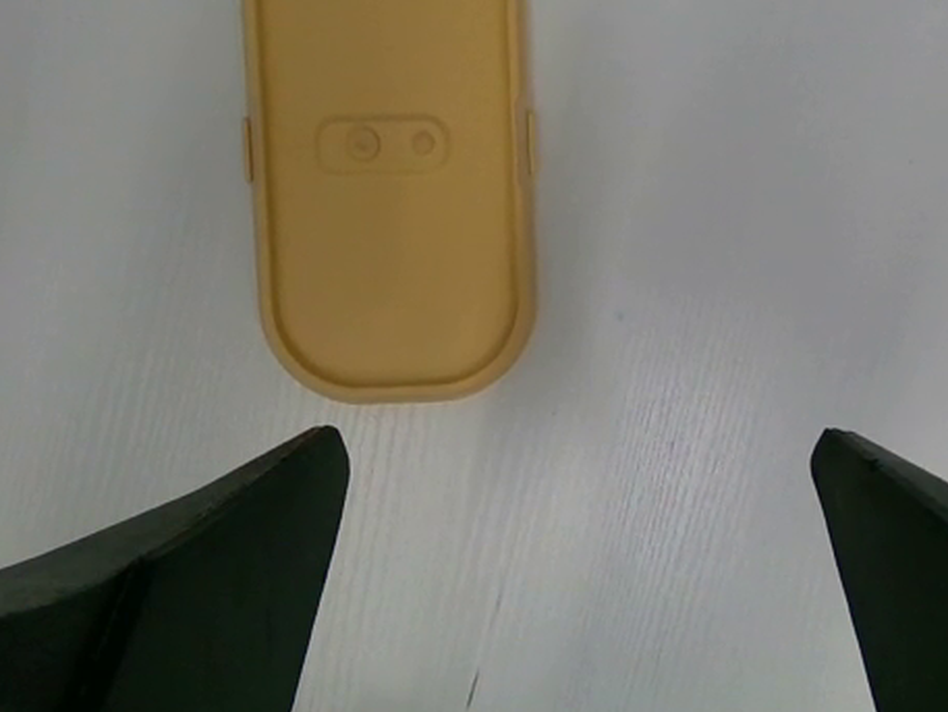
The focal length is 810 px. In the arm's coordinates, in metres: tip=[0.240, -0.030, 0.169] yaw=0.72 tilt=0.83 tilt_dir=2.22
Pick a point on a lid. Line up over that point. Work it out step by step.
Lid: at (388, 98)
Where the gripper would land: (556, 385)
Error right in the picture ≈ -0.062 m
Error up in the picture ≈ 0.104 m
Picture right, in the arm's axes = (cos(yaw), sin(yaw)) = (cos(0.72), sin(0.72)) = (0.752, 0.659)
Picture up, in the arm's axes = (-sin(yaw), cos(yaw)) = (-0.659, 0.752)
Move = error right * picture right + error up * picture up = -0.062 * (0.752, 0.659) + 0.104 * (-0.659, 0.752) = (-0.115, 0.037) m
Goal = tip + move = (0.240, -0.030) + (-0.115, 0.037) = (0.125, 0.007) m
Distance to move = sqrt((-0.115)^2 + 0.037^2) = 0.121 m
Lined up already (within 0.02 m)? 0.121 >= 0.02, so no
